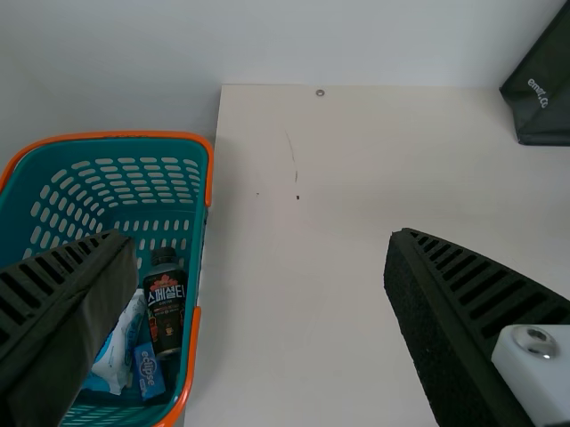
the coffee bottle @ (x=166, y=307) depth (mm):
499
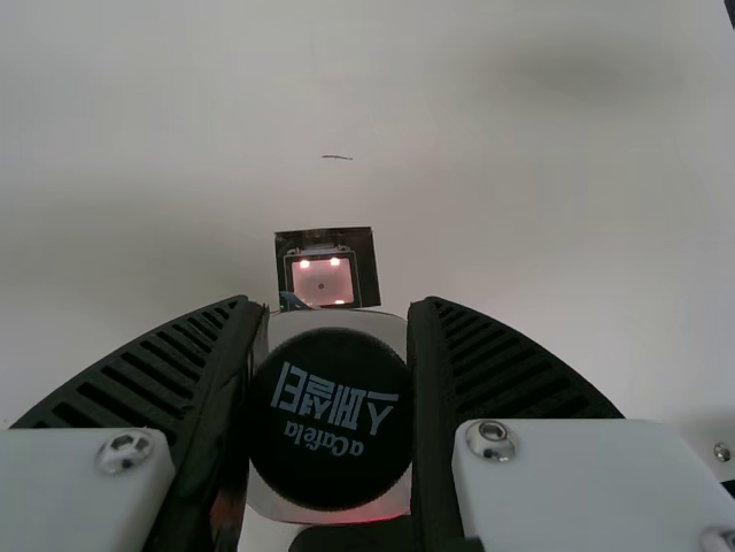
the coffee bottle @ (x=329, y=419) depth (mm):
98
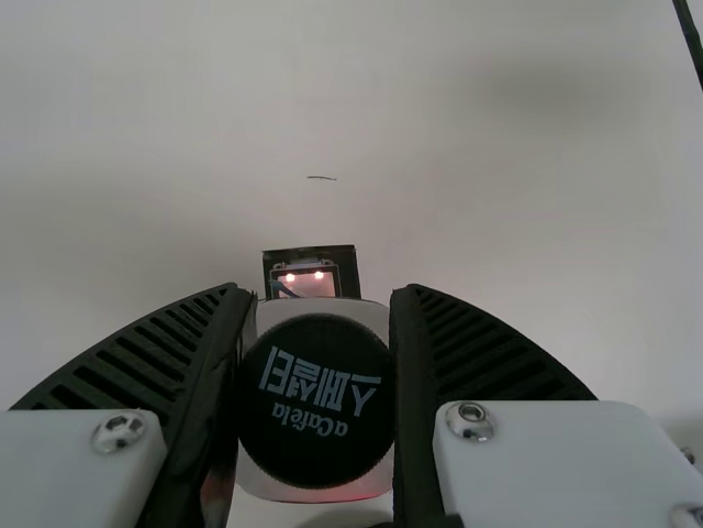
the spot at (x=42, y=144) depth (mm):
311
